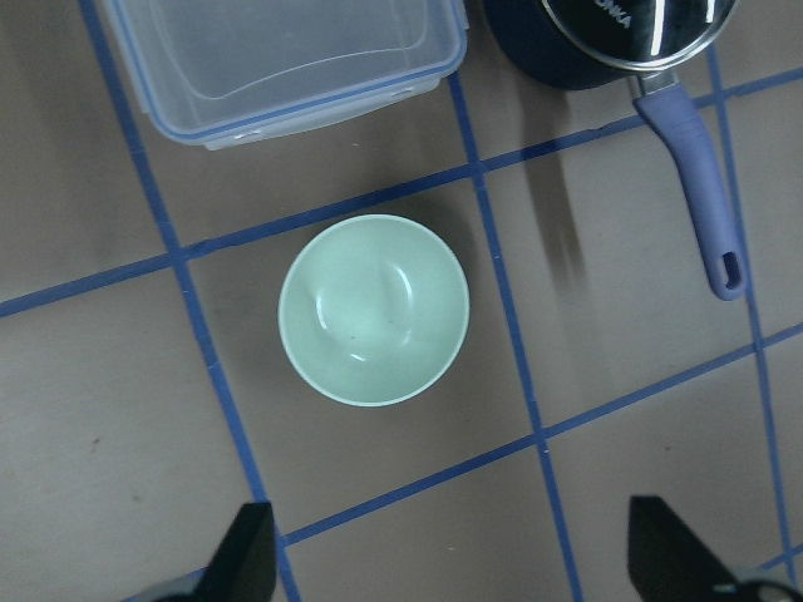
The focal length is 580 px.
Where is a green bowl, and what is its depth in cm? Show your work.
Position in the image: (374, 294)
Edges: (373, 215), (373, 405)
Span in the image = 405 - 215 = 190 px
Real span ≈ 13.6 cm
Distance = focal length × real span / span in the image = 580 × 13.6 / 190 = 41.5 cm
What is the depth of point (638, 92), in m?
0.429
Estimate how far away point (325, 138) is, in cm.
43.9
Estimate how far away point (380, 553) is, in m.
0.490
